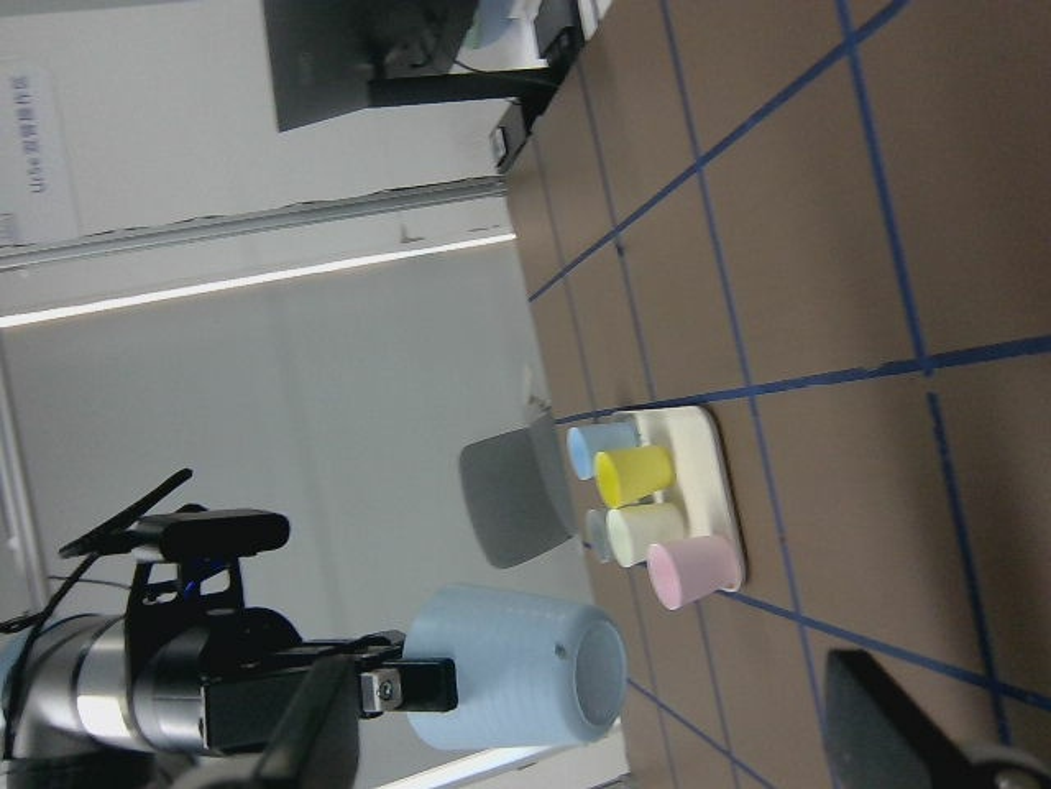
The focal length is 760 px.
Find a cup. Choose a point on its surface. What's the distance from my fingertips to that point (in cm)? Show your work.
Where the fingertips would meet: at (585, 669), depth ≈ 16.0 cm
Cup: at (692, 567), depth ≈ 84.9 cm
Forward = object depth - fingertip depth = 84.9 - 16.0 = 68.9 cm
Right of the fingertips ≈ 16.9 cm
Down from the fingertips ≈ 13.5 cm
Total distance = sqrt(forward^2 + right^2 + down^2) = sqrt(68.9^2 + 16.9^2 + 13.5^2) = 72.2 cm
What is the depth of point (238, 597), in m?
0.401
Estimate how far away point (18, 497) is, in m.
1.215
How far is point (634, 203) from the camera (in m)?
0.938
